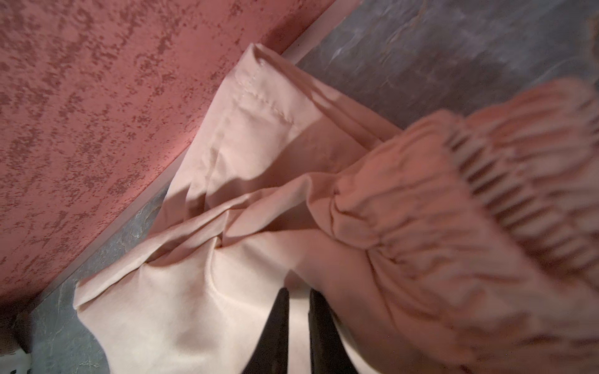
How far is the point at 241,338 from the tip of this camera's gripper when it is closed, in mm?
57

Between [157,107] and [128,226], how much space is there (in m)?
0.155

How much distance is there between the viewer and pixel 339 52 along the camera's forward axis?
0.130 meters

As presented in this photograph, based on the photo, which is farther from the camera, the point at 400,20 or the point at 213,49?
the point at 213,49

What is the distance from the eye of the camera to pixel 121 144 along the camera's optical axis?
19.5cm

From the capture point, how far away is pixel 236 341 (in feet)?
0.414

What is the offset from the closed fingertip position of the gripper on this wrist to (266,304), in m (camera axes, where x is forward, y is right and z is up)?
(0.012, -0.014, -0.008)

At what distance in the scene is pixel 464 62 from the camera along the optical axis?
0.095m

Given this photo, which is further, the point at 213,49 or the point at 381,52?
the point at 213,49

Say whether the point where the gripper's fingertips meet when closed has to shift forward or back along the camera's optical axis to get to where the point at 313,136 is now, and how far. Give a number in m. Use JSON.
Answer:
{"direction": "forward", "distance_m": 0.022}

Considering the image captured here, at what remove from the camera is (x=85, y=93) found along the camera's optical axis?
144 millimetres

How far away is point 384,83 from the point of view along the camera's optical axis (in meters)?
0.114

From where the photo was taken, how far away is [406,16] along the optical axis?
0.365 feet

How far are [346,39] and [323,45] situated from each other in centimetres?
1.6

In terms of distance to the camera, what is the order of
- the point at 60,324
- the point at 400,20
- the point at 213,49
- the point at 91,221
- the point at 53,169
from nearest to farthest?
the point at 400,20
the point at 213,49
the point at 53,169
the point at 91,221
the point at 60,324

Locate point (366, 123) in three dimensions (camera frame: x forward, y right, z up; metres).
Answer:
(0.109, 0.037, 0.028)

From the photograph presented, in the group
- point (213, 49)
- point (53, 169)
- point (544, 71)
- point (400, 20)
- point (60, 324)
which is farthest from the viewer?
point (60, 324)

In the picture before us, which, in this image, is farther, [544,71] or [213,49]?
[213,49]

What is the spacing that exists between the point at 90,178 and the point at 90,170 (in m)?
0.016

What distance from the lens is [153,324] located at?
129mm

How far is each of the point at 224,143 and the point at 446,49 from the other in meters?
0.124

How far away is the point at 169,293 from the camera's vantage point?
0.122m

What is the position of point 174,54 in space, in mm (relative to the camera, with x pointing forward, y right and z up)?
(145, -84, 82)

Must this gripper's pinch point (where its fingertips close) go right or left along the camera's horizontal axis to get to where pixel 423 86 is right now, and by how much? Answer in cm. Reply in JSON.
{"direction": "right", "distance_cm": 6.4}

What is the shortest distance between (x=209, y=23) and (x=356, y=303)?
0.170m

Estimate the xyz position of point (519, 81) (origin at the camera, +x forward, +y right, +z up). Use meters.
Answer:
(0.084, 0.090, 0.038)

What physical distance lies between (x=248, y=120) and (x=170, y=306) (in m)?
0.113
